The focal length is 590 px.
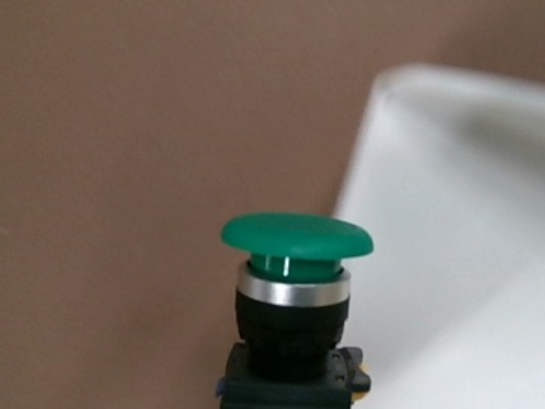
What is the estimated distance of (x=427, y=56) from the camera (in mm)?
273

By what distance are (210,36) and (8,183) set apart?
11.8 cm

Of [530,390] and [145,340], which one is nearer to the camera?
[530,390]

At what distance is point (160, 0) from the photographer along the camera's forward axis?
27.4 centimetres

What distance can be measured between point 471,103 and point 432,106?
0.018m

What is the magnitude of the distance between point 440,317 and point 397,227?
0.158 ft

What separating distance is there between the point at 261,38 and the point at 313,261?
160 mm

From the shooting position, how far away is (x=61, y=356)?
29.3 cm

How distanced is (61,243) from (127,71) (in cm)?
8.8

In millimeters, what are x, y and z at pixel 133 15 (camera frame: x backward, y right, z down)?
(-276, -63, -86)

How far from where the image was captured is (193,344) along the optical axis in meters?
0.290

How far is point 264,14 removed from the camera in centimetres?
27.3

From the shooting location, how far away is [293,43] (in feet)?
0.900

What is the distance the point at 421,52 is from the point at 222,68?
93 mm

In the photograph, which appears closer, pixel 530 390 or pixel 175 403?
pixel 530 390

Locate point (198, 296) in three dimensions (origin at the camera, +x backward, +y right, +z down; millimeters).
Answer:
(-288, -36, 45)

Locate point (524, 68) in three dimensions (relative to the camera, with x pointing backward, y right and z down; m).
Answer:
(-0.271, 0.120, -0.065)

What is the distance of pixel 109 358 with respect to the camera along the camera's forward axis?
0.292 meters

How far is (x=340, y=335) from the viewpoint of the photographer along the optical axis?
149mm

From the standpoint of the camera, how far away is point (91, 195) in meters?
0.284
